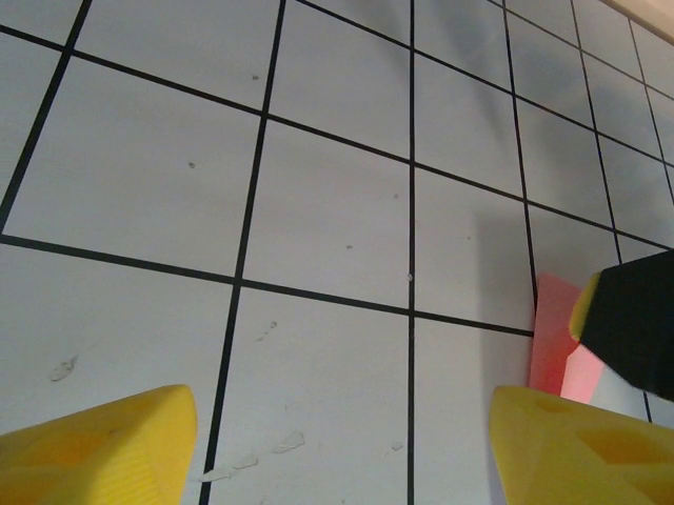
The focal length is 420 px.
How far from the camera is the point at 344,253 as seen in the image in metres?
0.231

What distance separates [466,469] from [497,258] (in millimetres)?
132

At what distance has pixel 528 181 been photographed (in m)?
0.316

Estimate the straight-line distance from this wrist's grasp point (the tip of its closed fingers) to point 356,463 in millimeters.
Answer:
124

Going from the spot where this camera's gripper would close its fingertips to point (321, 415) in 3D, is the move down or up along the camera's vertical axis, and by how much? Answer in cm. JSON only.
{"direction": "down", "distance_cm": 4.3}

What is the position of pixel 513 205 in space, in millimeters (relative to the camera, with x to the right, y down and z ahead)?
(129, -36, 301)

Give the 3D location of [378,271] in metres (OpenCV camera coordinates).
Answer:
(0.025, 0.010, 0.237)

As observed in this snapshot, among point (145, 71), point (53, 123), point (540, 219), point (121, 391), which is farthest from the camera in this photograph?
point (540, 219)

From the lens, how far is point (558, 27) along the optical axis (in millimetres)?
410

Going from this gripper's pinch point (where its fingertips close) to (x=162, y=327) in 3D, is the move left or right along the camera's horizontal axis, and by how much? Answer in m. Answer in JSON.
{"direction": "left", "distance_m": 0.077}

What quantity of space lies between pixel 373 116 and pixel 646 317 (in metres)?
0.186

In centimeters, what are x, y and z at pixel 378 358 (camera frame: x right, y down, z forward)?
(2.3, 5.5, 22.0)

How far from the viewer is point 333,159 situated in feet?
0.813

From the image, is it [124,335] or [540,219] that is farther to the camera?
[540,219]

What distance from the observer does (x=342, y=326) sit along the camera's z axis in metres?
0.218

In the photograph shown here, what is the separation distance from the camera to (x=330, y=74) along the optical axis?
0.877 feet

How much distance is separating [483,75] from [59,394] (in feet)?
1.147

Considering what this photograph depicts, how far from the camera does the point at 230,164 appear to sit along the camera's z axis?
0.720 feet

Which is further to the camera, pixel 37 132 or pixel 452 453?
pixel 452 453

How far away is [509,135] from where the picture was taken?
324mm

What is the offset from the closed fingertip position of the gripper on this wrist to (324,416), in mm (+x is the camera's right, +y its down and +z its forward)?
(-6, 43, 106)

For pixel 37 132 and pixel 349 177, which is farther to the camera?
pixel 349 177

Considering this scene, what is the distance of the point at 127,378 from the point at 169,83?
0.150m

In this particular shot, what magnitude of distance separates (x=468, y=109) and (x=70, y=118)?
25.9 cm

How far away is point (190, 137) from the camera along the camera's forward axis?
0.215 m

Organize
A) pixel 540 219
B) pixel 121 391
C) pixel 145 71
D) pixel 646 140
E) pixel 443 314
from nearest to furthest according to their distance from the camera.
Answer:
1. pixel 121 391
2. pixel 145 71
3. pixel 443 314
4. pixel 540 219
5. pixel 646 140
